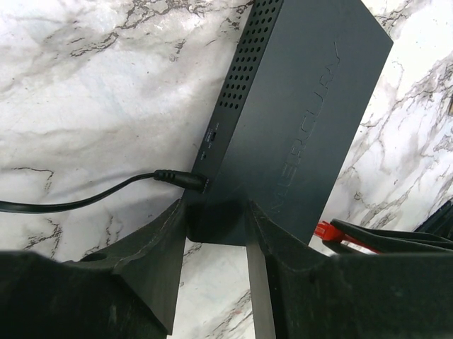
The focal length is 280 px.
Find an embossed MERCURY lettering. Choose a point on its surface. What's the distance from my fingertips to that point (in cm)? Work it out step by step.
Where the fingertips would meet: at (216, 207), depth ≈ 14.9 cm
Embossed MERCURY lettering: at (318, 95), depth ≈ 16.3 cm
Ahead = object depth - fingertip depth = 16.3 - 14.9 = 1.4 cm
Right of the fingertips ≈ 6.0 cm
Down from the fingertips ≈ -6.4 cm
Total distance = sqrt(ahead^2 + right^2 + down^2) = sqrt(1.4^2 + 6.0^2 + (-6.4)^2) = 8.9 cm
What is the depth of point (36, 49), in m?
0.106
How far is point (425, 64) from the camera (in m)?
0.265
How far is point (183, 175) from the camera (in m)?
0.145
